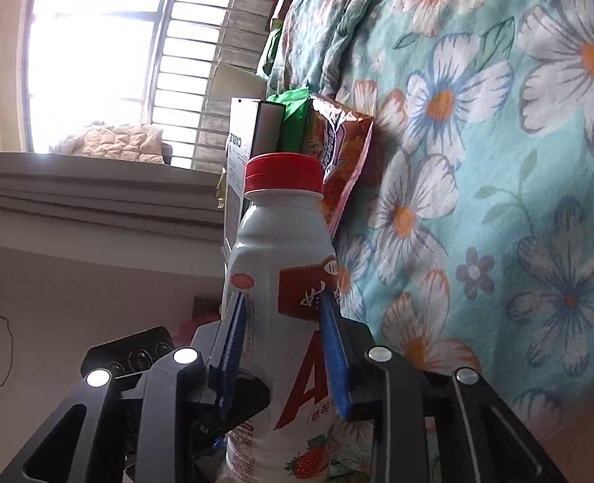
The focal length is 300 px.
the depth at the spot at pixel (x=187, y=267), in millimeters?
1474 mm.
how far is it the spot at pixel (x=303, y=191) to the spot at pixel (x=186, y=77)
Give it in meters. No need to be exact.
2.42 m.
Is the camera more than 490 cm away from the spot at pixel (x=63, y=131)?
No.
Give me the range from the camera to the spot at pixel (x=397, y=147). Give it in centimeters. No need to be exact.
13 cm.
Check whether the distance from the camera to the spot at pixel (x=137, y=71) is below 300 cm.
Yes.
